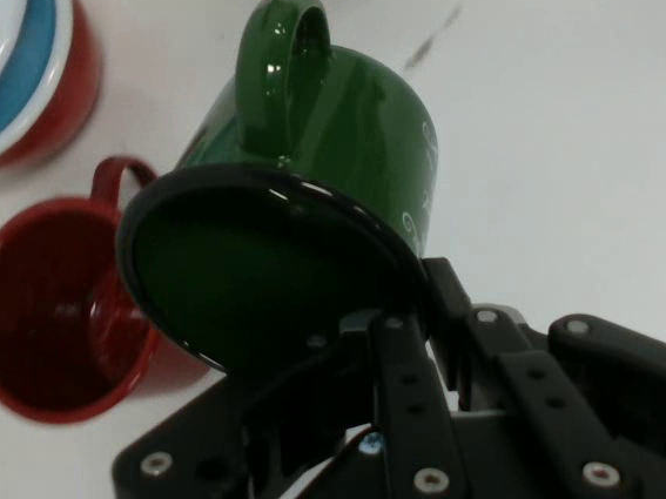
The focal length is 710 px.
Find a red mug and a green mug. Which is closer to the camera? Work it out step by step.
Red mug: pixel (53, 324), depth: about 37.3 cm
Green mug: pixel (301, 169), depth: about 16.2 cm
Comparison: 16.2 < 37.3
Closer: green mug
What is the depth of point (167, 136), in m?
0.409
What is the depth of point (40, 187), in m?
0.428
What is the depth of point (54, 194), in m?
0.424
